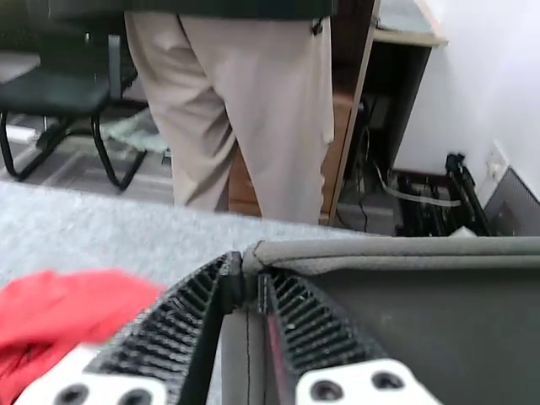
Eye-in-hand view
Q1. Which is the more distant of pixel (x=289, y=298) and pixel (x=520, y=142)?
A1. Pixel (x=520, y=142) is more distant.

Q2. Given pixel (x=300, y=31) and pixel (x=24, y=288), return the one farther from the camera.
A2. Looks like pixel (x=300, y=31).

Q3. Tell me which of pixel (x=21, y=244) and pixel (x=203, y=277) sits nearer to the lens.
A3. The closer one is pixel (x=203, y=277).

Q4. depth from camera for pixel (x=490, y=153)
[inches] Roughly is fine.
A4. It's roughly 49 inches from the lens.

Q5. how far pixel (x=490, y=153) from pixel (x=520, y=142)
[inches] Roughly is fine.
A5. 6 inches

